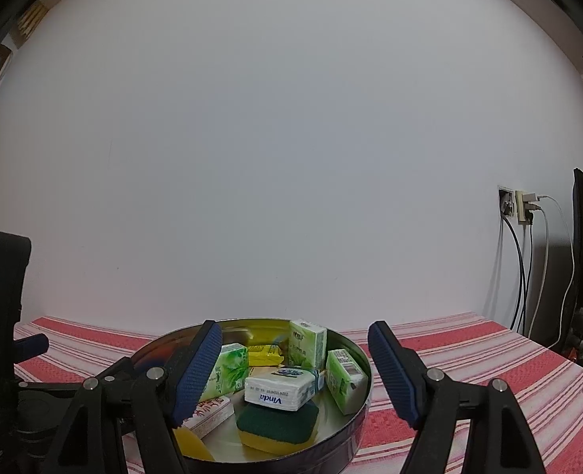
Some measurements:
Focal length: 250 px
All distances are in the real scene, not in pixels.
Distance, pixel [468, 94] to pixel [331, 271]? 59.0 cm.
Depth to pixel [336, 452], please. 13.0 cm.
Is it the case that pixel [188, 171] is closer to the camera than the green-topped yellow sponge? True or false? False.
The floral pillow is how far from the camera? Not in the image.
